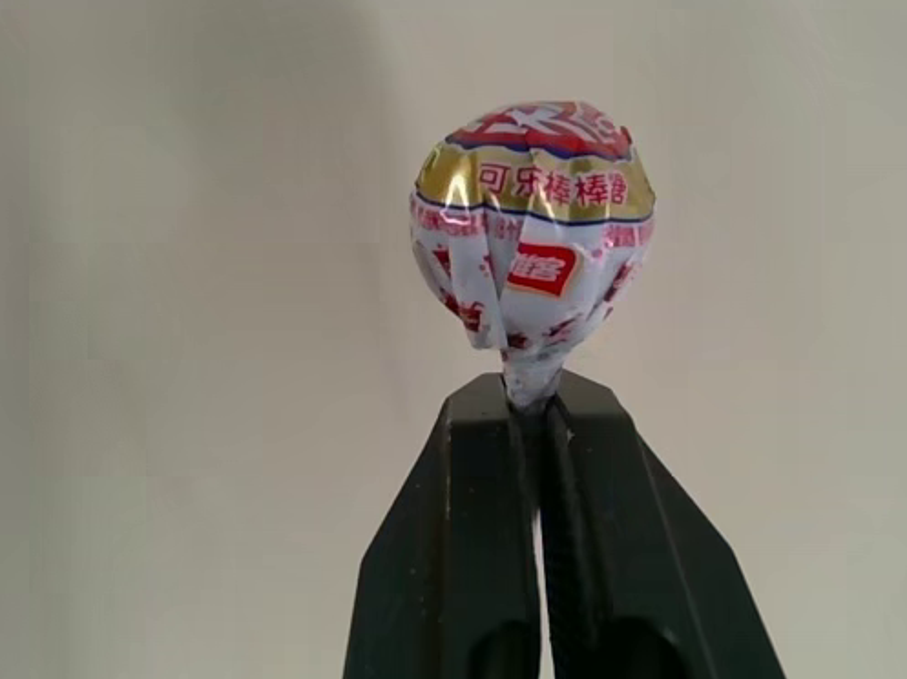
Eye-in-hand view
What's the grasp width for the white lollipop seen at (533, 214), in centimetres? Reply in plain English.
From the image, the width of the white lollipop seen at (533, 214) is estimated at 2.7 centimetres.
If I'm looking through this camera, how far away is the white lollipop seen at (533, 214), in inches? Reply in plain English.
The camera is separated from the white lollipop seen at (533, 214) by 2.9 inches.
